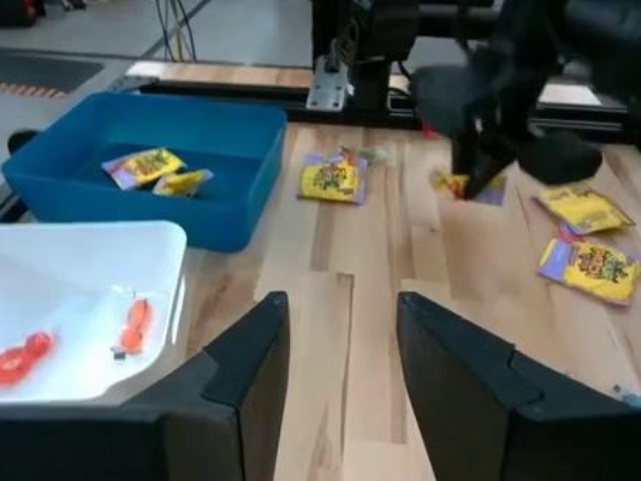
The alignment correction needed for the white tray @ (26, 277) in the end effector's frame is 24.5 cm left and 11.4 cm down.
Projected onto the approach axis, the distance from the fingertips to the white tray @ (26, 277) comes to 25.1 cm.
